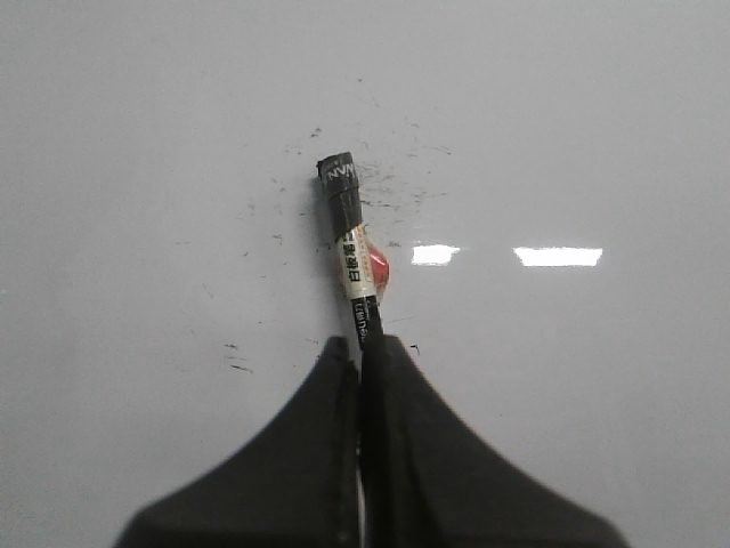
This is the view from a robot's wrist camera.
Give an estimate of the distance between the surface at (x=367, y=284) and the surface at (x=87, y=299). Around 0.182 m.
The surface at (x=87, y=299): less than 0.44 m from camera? Yes.
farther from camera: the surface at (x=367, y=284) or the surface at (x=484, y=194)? The surface at (x=484, y=194).
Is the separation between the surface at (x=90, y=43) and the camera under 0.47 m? Yes.
